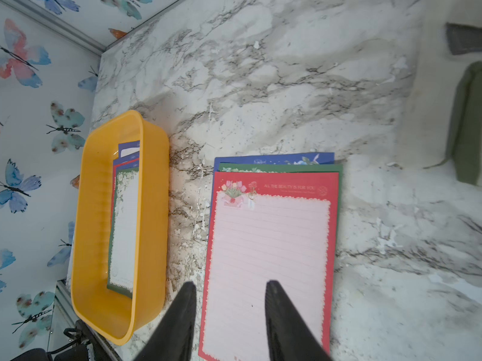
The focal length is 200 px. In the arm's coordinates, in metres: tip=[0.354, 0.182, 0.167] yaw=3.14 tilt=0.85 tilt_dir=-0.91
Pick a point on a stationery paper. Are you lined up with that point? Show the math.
Stationery paper: at (274, 212)
Going straight down, the gripper lands at: (309, 250)
Error right in the picture ~ -0.040 m
Error up in the picture ~ 0.040 m
Picture right, in the arm's axes = (cos(yaw), sin(yaw)) = (cos(3.14), sin(3.14)) = (-1.000, 0.002)
Picture up, in the arm's axes = (-sin(yaw), cos(yaw)) = (-0.002, -1.000)
Move = error right * picture right + error up * picture up = -0.040 * (-1.000, 0.002) + 0.040 * (-0.002, -1.000) = (0.040, -0.040) m
New position = tip + move = (0.354, 0.182) + (0.040, -0.040) = (0.394, 0.142) m
Length of the move = sqrt(0.040**2 + (-0.040)**2) = 0.057 m
Lined up (within 0.02 m)? 0.057 >= 0.02, so no
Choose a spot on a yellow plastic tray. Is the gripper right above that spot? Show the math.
Yellow plastic tray: at (107, 311)
Going straight down, the gripper lands at: (309, 250)
Error right in the picture ~ -0.366 m
Error up in the picture ~ -0.134 m
Picture right, in the arm's axes = (cos(yaw), sin(yaw)) = (cos(3.14), sin(3.14)) = (-1.000, 0.002)
Picture up, in the arm's axes = (-sin(yaw), cos(yaw)) = (-0.002, -1.000)
Move = error right * picture right + error up * picture up = -0.366 * (-1.000, 0.002) + (-0.134) * (-0.002, -1.000) = (0.366, 0.133) m
New position = tip + move = (0.354, 0.182) + (0.366, 0.133) = (0.720, 0.315) m
Length of the move = sqrt(0.366**2 + 0.133**2) = 0.389 m
Lined up (within 0.02 m)? 0.389 >= 0.02, so no
